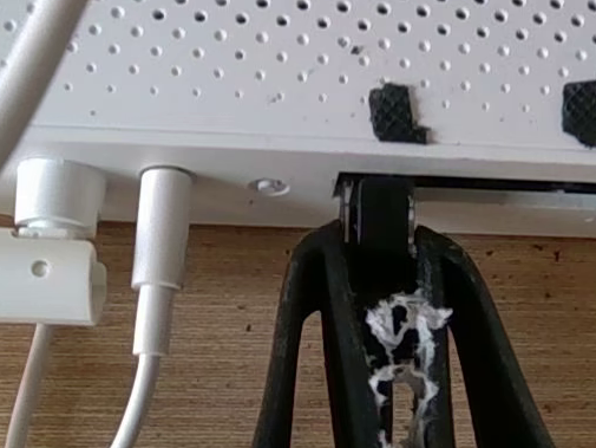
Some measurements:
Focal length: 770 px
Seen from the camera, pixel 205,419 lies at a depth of 0.13 m.
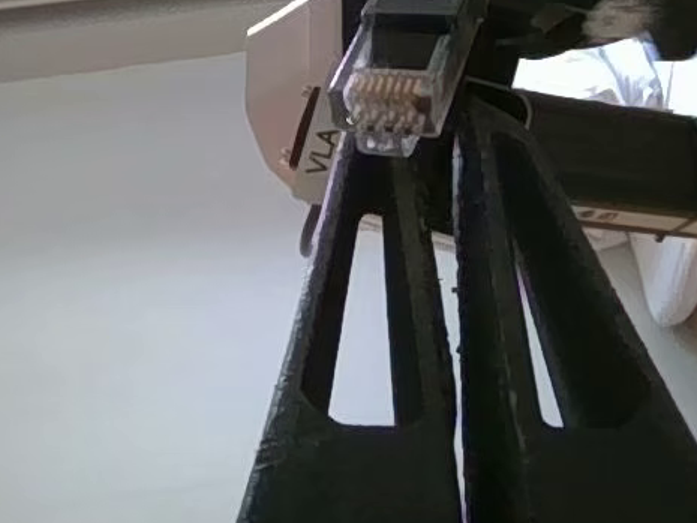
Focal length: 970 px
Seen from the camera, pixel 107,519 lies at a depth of 1.96 m.
